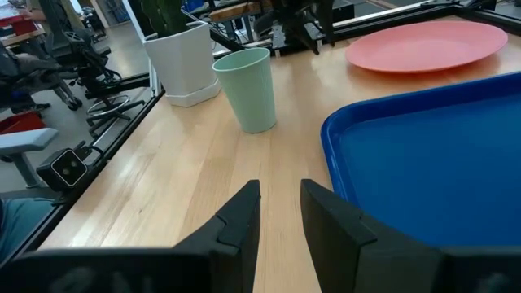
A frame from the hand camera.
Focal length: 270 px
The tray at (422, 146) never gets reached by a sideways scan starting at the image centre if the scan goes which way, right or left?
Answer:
Left
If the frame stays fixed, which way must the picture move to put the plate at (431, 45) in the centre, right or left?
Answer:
Left
